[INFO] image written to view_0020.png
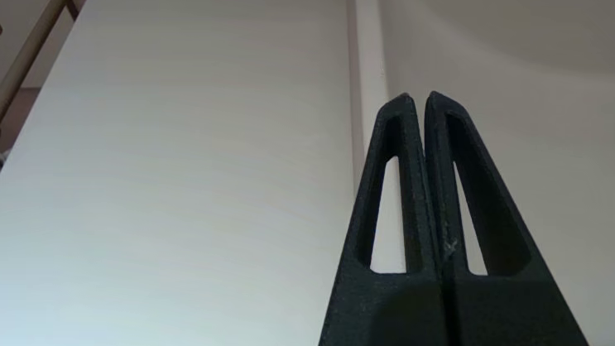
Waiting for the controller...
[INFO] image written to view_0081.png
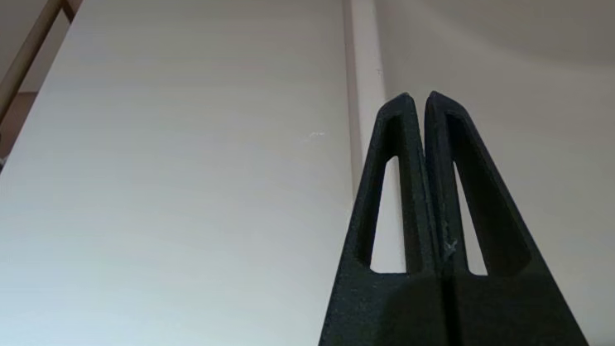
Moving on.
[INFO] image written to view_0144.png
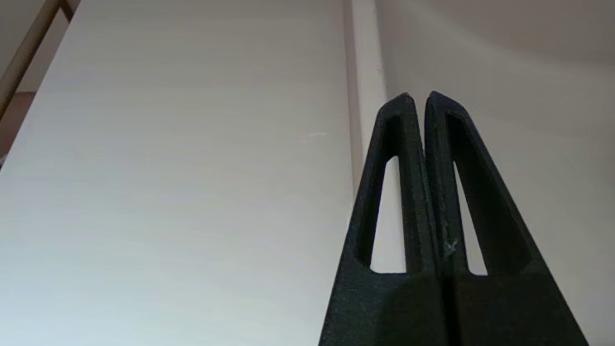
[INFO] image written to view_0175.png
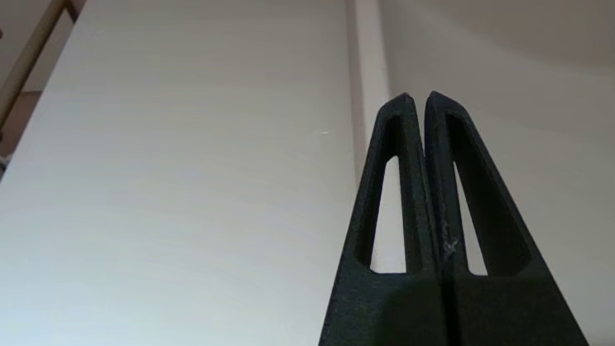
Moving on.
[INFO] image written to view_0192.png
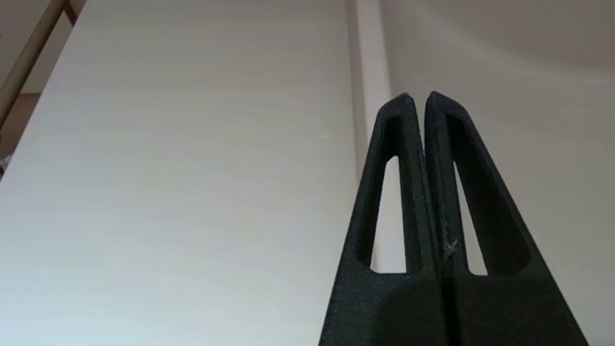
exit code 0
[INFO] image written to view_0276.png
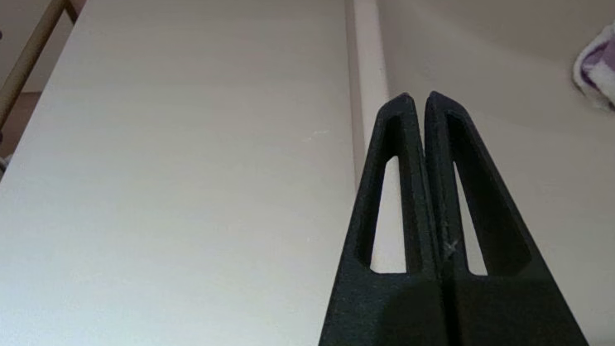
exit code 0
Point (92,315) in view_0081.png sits 28cm from the camera.
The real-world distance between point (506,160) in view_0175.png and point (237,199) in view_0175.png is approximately 21cm.
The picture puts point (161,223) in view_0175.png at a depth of 31cm.
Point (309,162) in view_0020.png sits 34cm from the camera.
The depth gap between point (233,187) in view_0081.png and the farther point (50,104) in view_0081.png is 5cm.
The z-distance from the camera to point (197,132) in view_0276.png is 36cm.
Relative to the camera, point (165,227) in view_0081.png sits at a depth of 31cm.
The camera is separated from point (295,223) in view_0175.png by 31cm.
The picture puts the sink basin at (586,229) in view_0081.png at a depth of 36cm.
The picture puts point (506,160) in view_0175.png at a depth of 39cm.
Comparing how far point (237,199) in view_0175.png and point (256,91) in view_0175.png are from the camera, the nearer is point (237,199) in view_0175.png.
